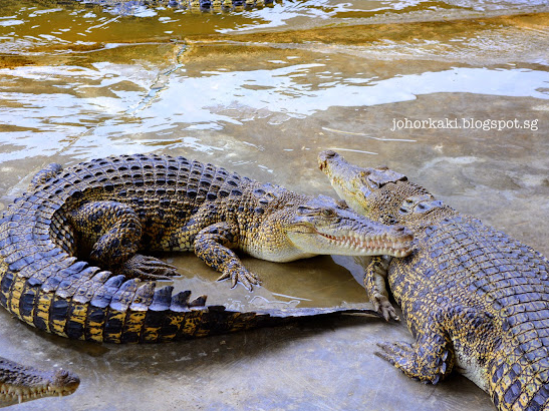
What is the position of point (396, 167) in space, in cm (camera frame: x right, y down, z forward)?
(106, -33, 508)

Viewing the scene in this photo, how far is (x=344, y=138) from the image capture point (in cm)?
557

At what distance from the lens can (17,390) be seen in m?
2.49

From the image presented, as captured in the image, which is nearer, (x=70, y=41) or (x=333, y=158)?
(x=333, y=158)

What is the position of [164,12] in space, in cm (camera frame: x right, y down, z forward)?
(-188, -328, 999)

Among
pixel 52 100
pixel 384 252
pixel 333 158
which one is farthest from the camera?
pixel 52 100

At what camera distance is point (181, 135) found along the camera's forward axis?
5590mm

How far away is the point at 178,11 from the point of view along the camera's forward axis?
396 inches

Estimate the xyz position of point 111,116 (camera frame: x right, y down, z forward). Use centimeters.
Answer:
(-164, -90, 593)

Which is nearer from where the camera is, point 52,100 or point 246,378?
point 246,378

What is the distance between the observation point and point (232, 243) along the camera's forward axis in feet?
13.9

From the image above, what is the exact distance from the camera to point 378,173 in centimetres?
455

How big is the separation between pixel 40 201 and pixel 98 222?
395 millimetres

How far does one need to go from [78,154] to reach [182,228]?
5.13ft

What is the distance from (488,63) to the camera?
7250 mm

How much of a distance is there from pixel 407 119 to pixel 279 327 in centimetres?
322

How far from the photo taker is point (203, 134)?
221 inches

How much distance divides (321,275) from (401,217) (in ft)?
2.30

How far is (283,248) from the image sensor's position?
412 cm

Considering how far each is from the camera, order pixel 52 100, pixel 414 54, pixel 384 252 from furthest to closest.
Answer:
1. pixel 414 54
2. pixel 52 100
3. pixel 384 252

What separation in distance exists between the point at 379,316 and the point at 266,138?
2.47 m

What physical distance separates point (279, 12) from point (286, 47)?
213cm

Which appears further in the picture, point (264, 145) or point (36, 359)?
point (264, 145)
